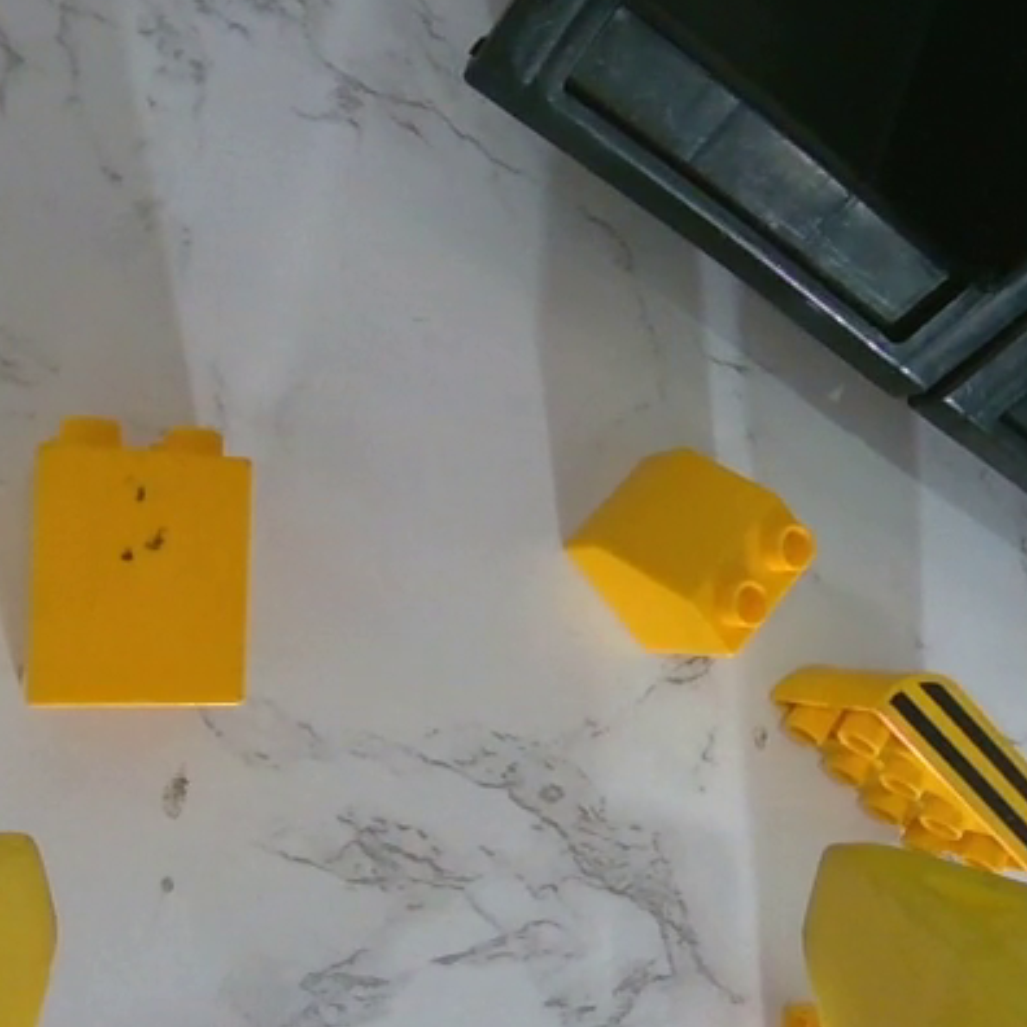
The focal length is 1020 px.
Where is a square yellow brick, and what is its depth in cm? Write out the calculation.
Pixel: (138, 527)
Edges: (135, 705), (143, 451)
Size in pixels = √((143 − 135)² + (705 − 451)²) = 254 px
Real size ≈ 3.8 cm
Depth = focal length × real size / size in pixels = 1020 × 3.8 / 254 = 15.3 cm
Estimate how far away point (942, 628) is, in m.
0.26
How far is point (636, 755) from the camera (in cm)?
22.3
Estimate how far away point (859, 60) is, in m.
0.25
